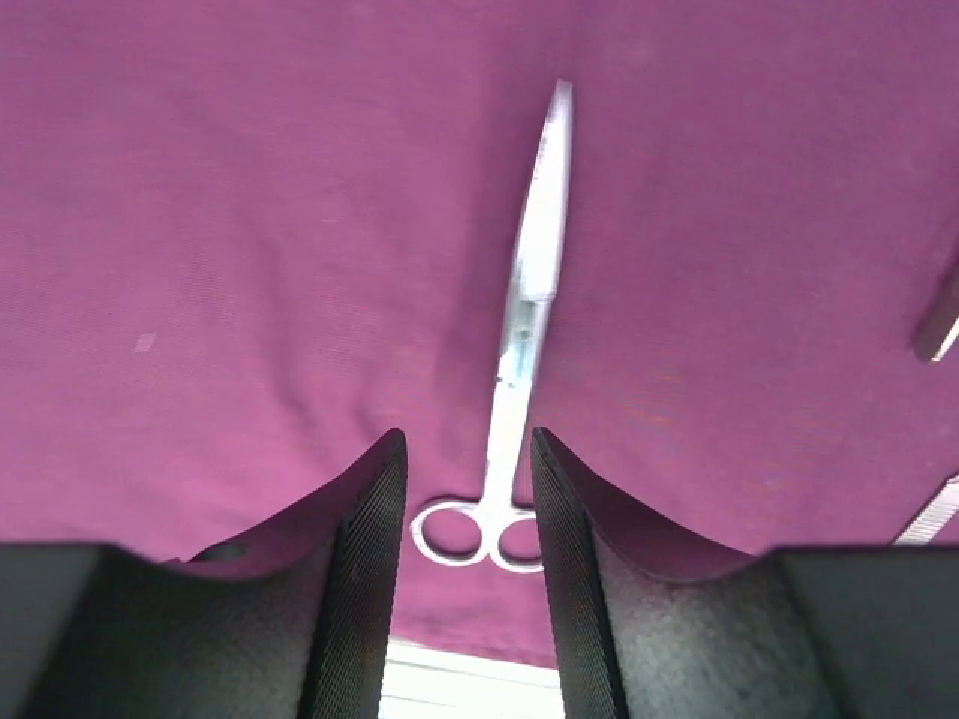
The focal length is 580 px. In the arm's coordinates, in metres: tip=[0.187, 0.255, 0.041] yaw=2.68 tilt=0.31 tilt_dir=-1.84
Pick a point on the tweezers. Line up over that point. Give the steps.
Tweezers: at (937, 322)
Spot straight below the gripper: (474, 386)
Offset right in the picture ≈ 0.118 m
Offset up in the picture ≈ 0.026 m
Picture right, in the arm's axes = (cos(yaw), sin(yaw)) = (cos(2.68), sin(2.68)) = (-0.895, 0.445)
Picture up, in the arm's axes = (-sin(yaw), cos(yaw)) = (-0.445, -0.895)
Move = offset right × picture right + offset up × picture up = 0.118 × (-0.895, 0.445) + 0.026 × (-0.445, -0.895) = (-0.117, 0.029) m
New position = tip + move = (0.187, 0.255) + (-0.117, 0.029) = (0.070, 0.284) m
Length of the move = √((-0.117)² + 0.029²) = 0.121 m
Already lined up (within 0.02 m)? 0.121 ≥ 0.02, so no
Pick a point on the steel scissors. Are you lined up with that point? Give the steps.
Steel scissors: at (525, 330)
Spot straight below the gripper: (474, 386)
Offset right in the picture ≈ 0.013 m
Offset up in the picture ≈ 0.021 m
Picture right, in the arm's axes = (cos(yaw), sin(yaw)) = (cos(2.68), sin(2.68)) = (-0.895, 0.445)
Picture up, in the arm's axes = (-sin(yaw), cos(yaw)) = (-0.445, -0.895)
Move = offset right × picture right + offset up × picture up = 0.013 × (-0.895, 0.445) + 0.021 × (-0.445, -0.895) = (-0.021, -0.013) m
New position = tip + move = (0.187, 0.255) + (-0.021, -0.013) = (0.166, 0.242) m
Length of the move = √((-0.021)² + (-0.013)²) = 0.025 m
Lined up (within 0.02 m)? 0.025 ≥ 0.02, so no
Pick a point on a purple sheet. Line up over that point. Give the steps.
Purple sheet: at (225, 225)
Spot straight below the gripper: (474, 386)
Offset right in the picture ≈ -0.062 m
Offset up in the picture ≈ 0.048 m
Picture right, in the arm's axes = (cos(yaw), sin(yaw)) = (cos(2.68), sin(2.68)) = (-0.895, 0.445)
Picture up, in the arm's axes = (-sin(yaw), cos(yaw)) = (-0.445, -0.895)
Move = offset right × picture right + offset up × picture up = -0.062 × (-0.895, 0.445) + 0.048 × (-0.445, -0.895) = (0.034, -0.071) m
New position = tip + move = (0.187, 0.255) + (0.034, -0.071) = (0.221, 0.184) m
Length of the move = √(0.034² + (-0.071)²) = 0.079 m
Already lined up (within 0.02 m)? 0.079 ≥ 0.02, so no
